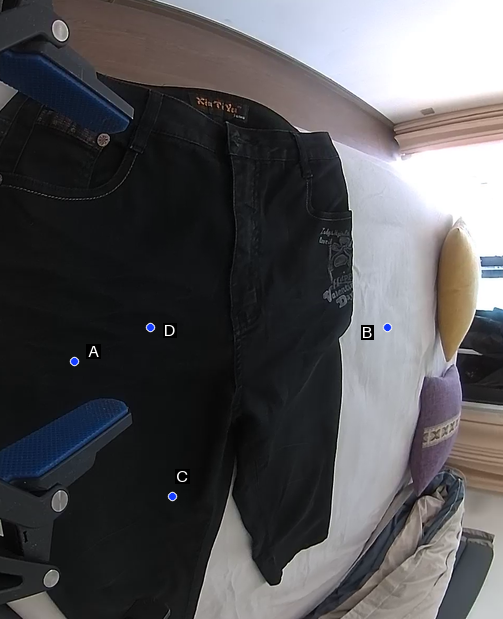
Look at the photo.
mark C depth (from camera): 304 millimeters.
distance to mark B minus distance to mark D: 379 millimeters.
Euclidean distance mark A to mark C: 191 millimeters.
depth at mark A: 218 millimeters.
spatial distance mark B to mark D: 525 millimeters.
